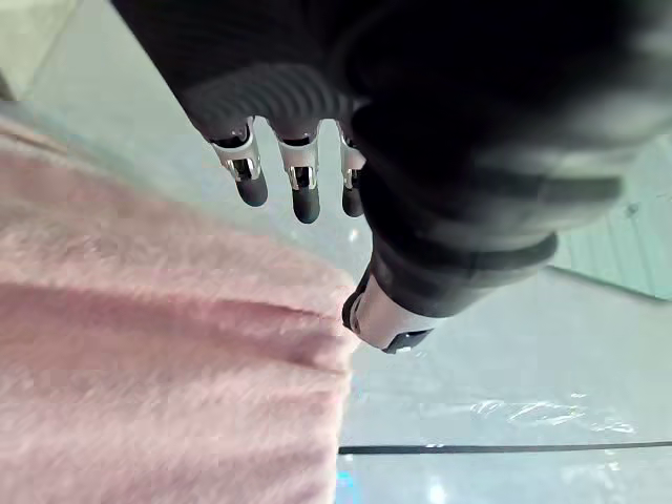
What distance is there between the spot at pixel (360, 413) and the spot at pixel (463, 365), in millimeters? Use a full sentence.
The straight-line distance between the spot at pixel (360, 413) and the spot at pixel (463, 365) is 117 mm.
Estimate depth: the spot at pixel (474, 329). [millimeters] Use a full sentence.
In this image, the depth of the spot at pixel (474, 329) is roughly 320 mm.
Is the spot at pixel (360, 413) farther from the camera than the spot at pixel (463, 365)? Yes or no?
No.
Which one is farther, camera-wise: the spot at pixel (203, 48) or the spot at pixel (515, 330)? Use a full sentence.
In terms of distance to the camera, between the spot at pixel (203, 48) and the spot at pixel (515, 330) the larger belongs to the spot at pixel (515, 330).
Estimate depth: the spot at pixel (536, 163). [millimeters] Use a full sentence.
Seen from the camera, the spot at pixel (536, 163) lies at a depth of 49 mm.
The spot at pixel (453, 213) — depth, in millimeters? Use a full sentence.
The spot at pixel (453, 213) sits 60 mm from the camera.
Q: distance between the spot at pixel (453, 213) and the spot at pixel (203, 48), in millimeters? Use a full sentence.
Between the spot at pixel (453, 213) and the spot at pixel (203, 48), the distance is 59 mm.
